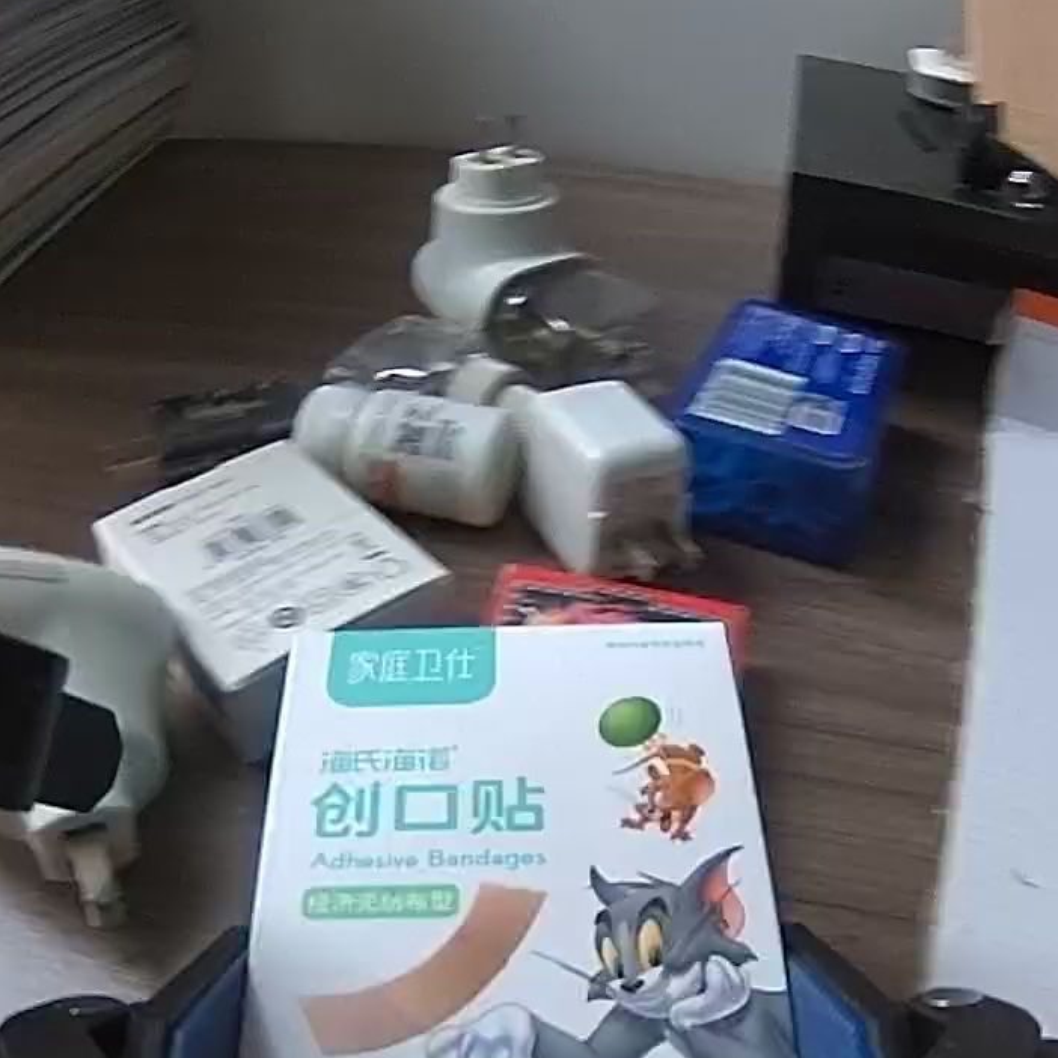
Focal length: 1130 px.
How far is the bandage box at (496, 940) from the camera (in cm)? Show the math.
Real size ≈ 6.2 cm
Edge pixels: (250, 947), (778, 933)
Apparent size = sqrt((778 - 250)^2 + (947 - 933)^2) = 528 px
Distance = focal length * real size / apparent size = 1130 * 6.2 / 528 = 13.3 cm
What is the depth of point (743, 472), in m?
0.30
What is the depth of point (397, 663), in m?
0.16
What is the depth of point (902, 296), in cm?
38.5
